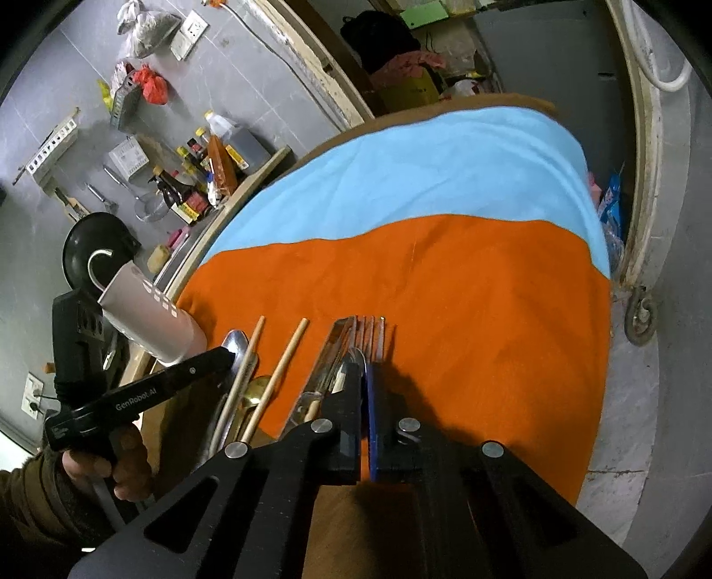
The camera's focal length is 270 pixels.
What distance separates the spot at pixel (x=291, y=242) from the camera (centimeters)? 25.8 centimeters
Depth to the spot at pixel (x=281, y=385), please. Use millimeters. 165 millimeters
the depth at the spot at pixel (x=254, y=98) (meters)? 0.559 meters
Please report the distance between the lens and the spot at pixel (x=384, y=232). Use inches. 7.3 inches
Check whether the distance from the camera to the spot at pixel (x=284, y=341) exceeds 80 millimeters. yep
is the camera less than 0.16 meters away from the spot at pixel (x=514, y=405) yep
